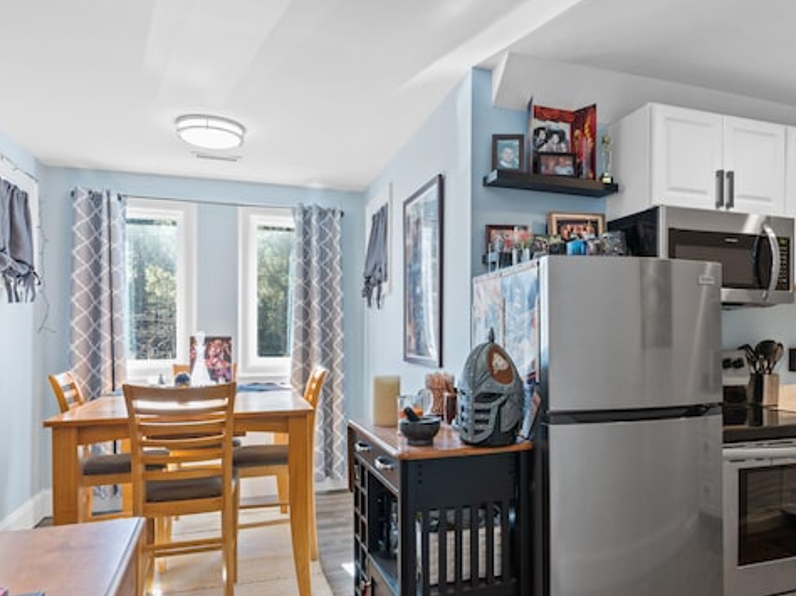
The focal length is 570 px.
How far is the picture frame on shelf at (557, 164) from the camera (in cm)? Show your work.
Edge pixels: (535, 164), (575, 165)
Actual size: about 17.7 cm
Apparent size = sqrt((575 - 535)^2 + (165 - 164)^2) = 40 px
Depth = focal length * actual size / apparent size = 570 * 17.7 / 40 = 252.2 cm
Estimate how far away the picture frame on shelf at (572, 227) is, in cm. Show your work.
Edge pixels: (547, 225), (605, 227)
Actual size: about 26.5 cm
Apparent size = sqrt((605 - 547)^2 + (227 - 225)^2) = 58 px
Depth = focal length * actual size / apparent size = 570 * 26.5 / 58 = 260.4 cm
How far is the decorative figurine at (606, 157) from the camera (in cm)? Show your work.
Edge pixels: (604, 132), (606, 182)
Actual size: about 23.7 cm
Apparent size = sqrt((606 - 604)^2 + (182 - 132)^2) = 50 px
Depth = focal length * actual size / apparent size = 570 * 23.7 / 50 = 270.2 cm
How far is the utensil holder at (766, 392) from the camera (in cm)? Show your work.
Edge pixels: (764, 372), (764, 407)
Actual size: about 18.2 cm
Apparent size = 407 - 372 = 35 px
Depth = focal length * actual size / apparent size = 570 * 18.2 / 35 = 296.4 cm
